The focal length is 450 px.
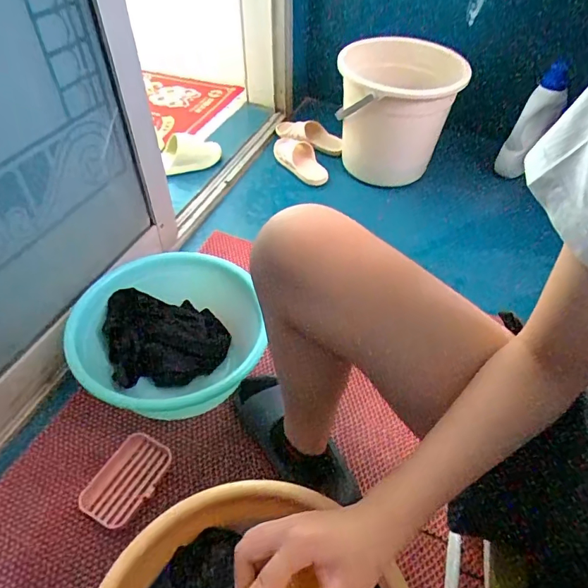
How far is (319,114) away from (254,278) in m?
1.273

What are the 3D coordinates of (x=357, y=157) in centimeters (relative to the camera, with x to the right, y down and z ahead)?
(16.9, -36.4, 119.1)

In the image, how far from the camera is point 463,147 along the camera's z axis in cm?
115.7

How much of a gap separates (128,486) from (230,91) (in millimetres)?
1192

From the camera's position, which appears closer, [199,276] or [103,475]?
[103,475]

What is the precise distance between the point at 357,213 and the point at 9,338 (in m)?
0.887

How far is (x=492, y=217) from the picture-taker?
4.062 feet

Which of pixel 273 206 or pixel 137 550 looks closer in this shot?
pixel 137 550

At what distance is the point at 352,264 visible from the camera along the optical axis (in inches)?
18.76

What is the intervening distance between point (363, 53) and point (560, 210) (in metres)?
0.943

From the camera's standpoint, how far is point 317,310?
1.638 ft

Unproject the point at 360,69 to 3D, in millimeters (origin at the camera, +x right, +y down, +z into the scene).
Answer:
(167, -563, 1118)

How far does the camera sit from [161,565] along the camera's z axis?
0.545 metres

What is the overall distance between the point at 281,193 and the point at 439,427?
94.4 cm

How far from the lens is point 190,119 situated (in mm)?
1336

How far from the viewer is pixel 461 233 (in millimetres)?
1255

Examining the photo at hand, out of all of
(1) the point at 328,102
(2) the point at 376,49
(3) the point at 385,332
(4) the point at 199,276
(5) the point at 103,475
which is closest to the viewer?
(3) the point at 385,332

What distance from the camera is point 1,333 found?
0.673 meters

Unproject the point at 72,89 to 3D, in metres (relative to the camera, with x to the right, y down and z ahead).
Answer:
(-0.326, -0.301, 0.657)

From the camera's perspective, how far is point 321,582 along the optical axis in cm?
30.6

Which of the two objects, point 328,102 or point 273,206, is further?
point 328,102

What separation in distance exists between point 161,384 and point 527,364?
607 millimetres

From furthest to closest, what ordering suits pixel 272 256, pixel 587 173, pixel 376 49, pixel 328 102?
pixel 328 102 → pixel 376 49 → pixel 272 256 → pixel 587 173
